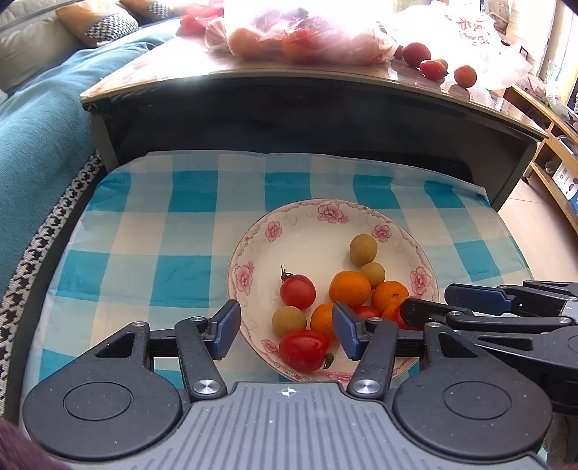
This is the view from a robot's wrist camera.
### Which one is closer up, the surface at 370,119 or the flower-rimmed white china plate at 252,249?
the flower-rimmed white china plate at 252,249

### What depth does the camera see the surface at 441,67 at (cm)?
24.4cm

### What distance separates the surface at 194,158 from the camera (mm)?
289mm

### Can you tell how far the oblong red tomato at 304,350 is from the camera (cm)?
17.0cm

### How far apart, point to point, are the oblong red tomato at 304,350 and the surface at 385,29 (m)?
0.470m

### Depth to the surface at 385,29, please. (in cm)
31.5cm

